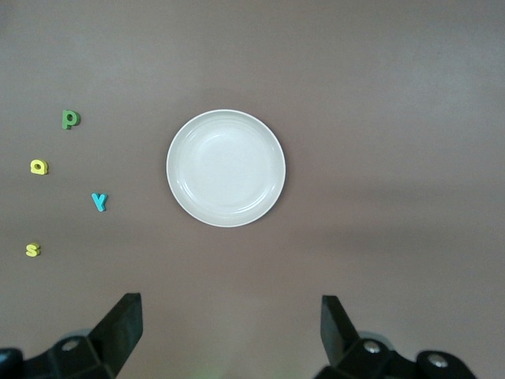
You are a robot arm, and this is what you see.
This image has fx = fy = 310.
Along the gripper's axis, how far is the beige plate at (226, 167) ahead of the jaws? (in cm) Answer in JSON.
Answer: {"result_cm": 37.5}
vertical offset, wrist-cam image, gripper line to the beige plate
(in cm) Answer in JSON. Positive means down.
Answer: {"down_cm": -5.6}
